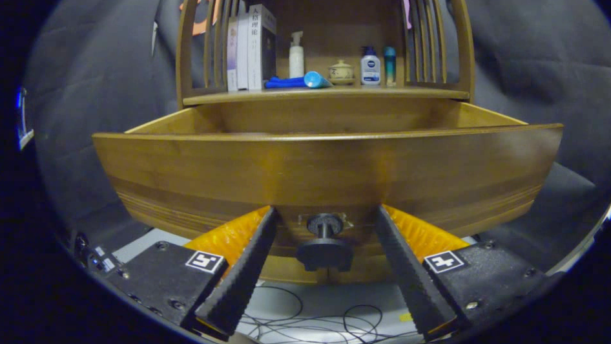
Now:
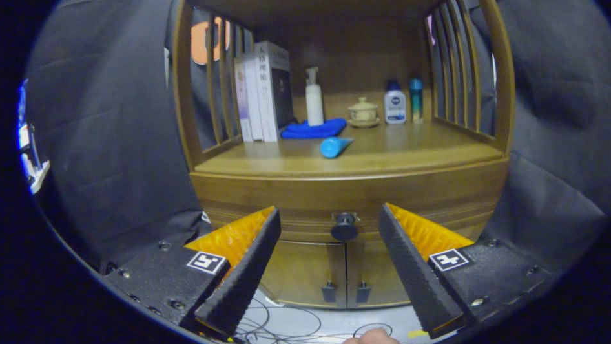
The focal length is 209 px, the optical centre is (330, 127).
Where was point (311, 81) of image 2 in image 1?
[295, 43]
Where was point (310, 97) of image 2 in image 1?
[294, 57]
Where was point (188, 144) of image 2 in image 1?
[182, 76]
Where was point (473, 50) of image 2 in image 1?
[439, 15]
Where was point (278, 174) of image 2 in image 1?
[265, 94]
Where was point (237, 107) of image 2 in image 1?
[226, 60]
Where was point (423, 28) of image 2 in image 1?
[399, 6]
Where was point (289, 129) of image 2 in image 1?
[273, 80]
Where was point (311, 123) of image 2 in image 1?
[293, 77]
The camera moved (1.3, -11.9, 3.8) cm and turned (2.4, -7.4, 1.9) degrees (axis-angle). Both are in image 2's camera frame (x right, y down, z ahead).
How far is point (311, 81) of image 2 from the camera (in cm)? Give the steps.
Same point in image 1: (295, 43)
Lens distortion: too large to triangulate
Estimated depth: about 56.7 cm
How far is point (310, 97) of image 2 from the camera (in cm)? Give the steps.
Same point in image 1: (294, 57)
Lens distortion: too large to triangulate
Estimated depth: about 56.5 cm
